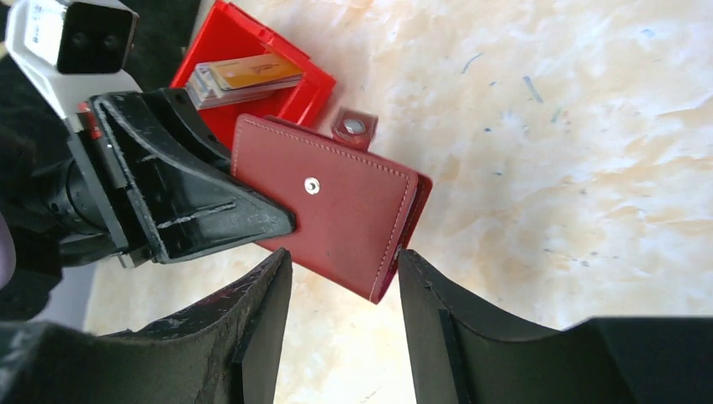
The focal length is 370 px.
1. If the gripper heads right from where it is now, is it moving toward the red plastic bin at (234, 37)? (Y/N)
N.
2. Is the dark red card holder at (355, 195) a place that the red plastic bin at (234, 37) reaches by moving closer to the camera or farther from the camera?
Closer.
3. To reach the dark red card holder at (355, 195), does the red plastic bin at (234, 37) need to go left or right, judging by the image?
Right.
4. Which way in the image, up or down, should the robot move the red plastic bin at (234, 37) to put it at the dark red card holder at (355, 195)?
Down.
